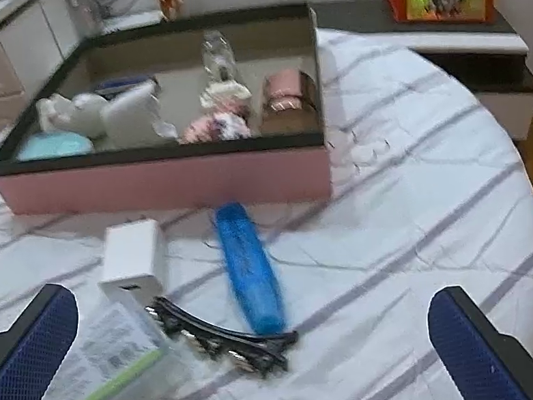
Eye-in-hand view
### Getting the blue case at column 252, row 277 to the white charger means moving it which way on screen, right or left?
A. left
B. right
A.

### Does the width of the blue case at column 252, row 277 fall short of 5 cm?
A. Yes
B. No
A.

